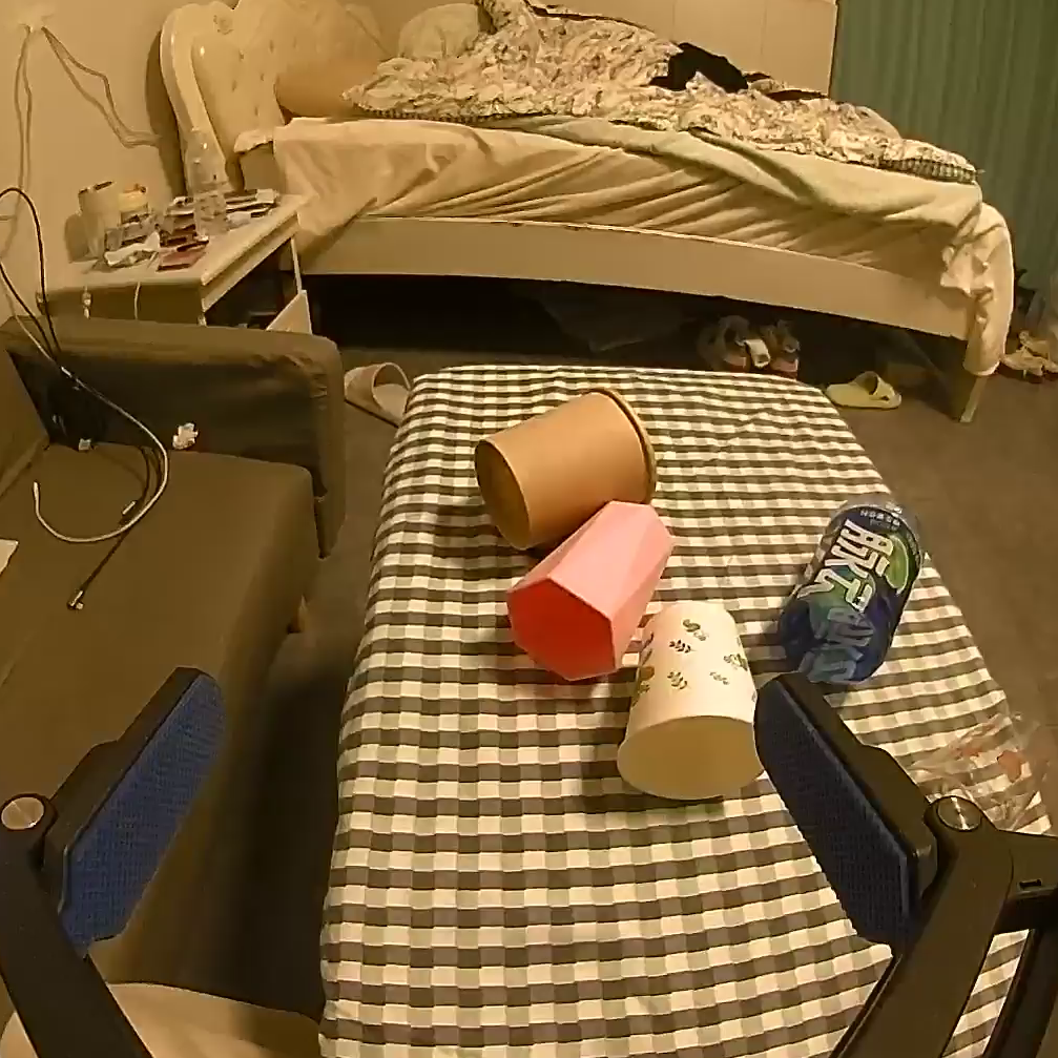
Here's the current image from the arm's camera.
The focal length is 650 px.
If this photo were printed on clear film and viewed from the back, would the pink faceted cup be on the left or right of the cut-off blue bottle located at <853, 592>?
right
If a cloth is pulled across the picture starting from the right edge, which gets covered first: the pink faceted cup or the cut-off blue bottle located at <853, 592>?
the cut-off blue bottle
